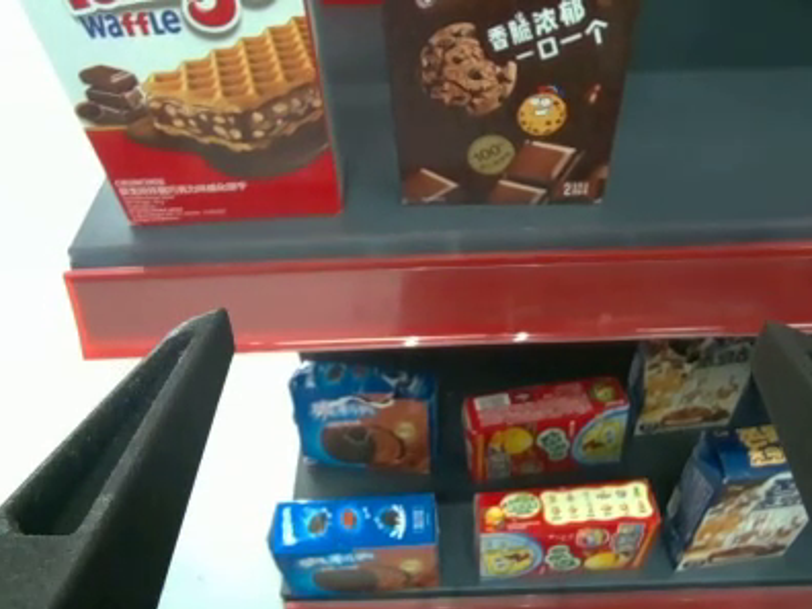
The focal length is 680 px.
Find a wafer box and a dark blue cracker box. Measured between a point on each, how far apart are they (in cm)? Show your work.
Wafer box: pixel (189, 74), depth ≈ 22.8 cm
Dark blue cracker box: pixel (353, 546), depth ≈ 49.0 cm
Offset in the image plane ≈ 22.7 cm
Depth offset = 49.0 − 22.8 = 26.2 cm
Distance = √(offset in the image plane² + depth offset²) = √(22.7² + 26.2²) = 34.7 cm
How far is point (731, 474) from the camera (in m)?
0.45
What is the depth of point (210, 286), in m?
0.27
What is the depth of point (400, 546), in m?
0.49
